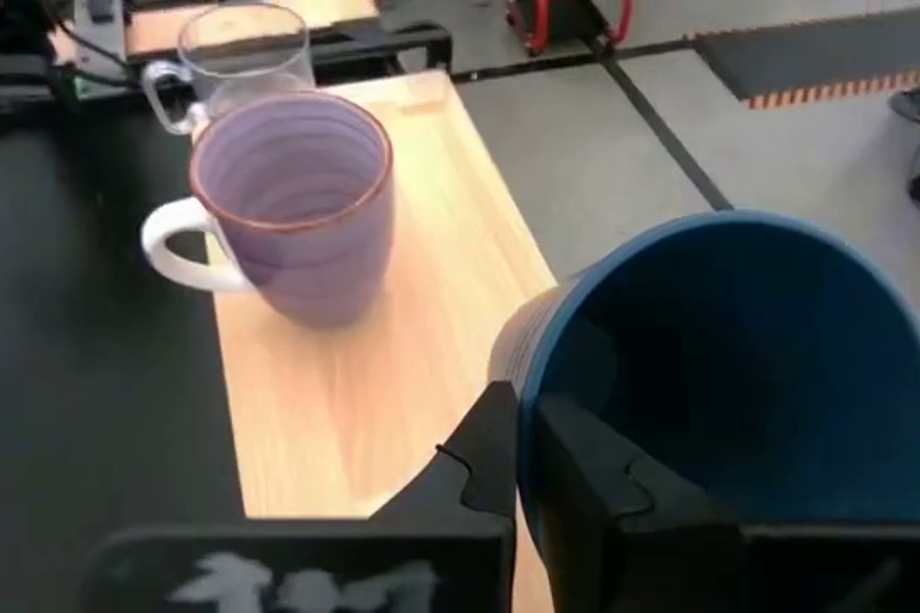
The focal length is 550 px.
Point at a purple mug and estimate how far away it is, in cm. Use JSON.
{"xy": [290, 201], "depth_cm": 29.3}
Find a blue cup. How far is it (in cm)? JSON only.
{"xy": [730, 339], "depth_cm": 14.7}
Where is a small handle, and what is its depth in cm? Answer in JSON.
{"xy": [181, 215], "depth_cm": 24.4}
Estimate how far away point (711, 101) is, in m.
2.029
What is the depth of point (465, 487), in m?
0.064
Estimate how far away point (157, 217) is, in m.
0.244
